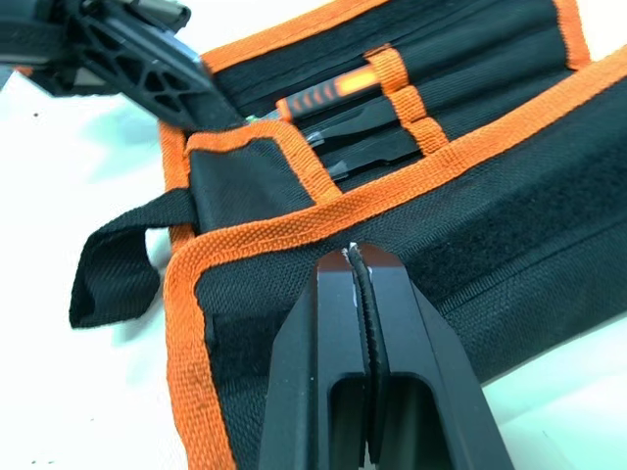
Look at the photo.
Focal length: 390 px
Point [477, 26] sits 0.146 meters from the camera.
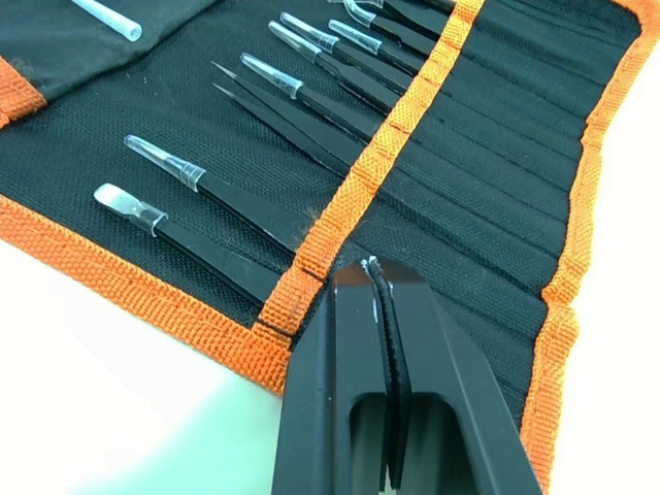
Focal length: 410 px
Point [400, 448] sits 0.063 meters from the camera.
